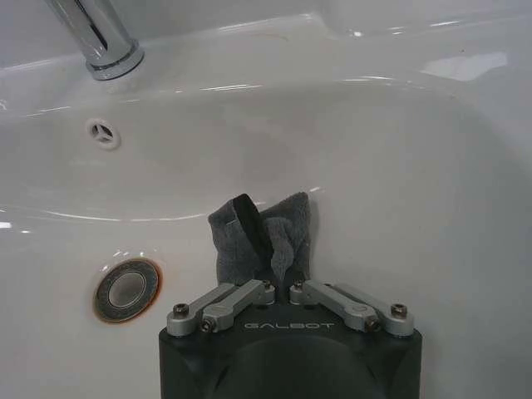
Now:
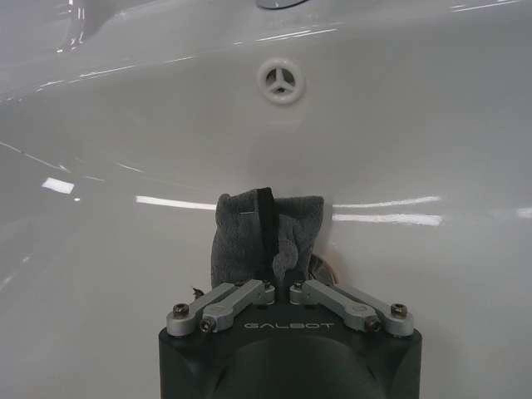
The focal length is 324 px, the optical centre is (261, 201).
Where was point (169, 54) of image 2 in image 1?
[20, 112]
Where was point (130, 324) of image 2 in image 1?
out of view
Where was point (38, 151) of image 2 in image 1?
out of view
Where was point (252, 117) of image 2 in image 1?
[90, 158]
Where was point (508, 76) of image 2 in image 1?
[234, 133]
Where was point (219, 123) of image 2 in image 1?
[68, 163]
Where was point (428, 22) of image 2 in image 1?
[179, 98]
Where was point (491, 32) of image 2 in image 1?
[215, 106]
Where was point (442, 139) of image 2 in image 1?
[212, 172]
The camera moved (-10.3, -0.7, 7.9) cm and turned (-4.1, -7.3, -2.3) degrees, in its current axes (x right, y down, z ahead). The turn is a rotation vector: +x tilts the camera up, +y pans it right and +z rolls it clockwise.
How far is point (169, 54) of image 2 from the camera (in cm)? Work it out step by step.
Match in image 1: (20, 112)
Lens distortion: small
With the camera's turn undone = (20, 112) rotated by (4.1, 7.3, 2.3) degrees = (78, 86)
Shift in x = 78 − 169 = -91 px
Pixels from centre = 78 − 261 = -183 px
Depth = (focal length × move right − pixels from centre × move ahead) / shift = (324 × (-10.3) − (-183) × 7.9) / (-91) = (-3337.2 − (-1445.7)) / (-91) = -1891.5 / (-91) = 20.8 cm
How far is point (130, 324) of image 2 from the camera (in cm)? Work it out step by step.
Match in image 1: out of view, so can't triangulate
Depth ≈ 24.3 cm
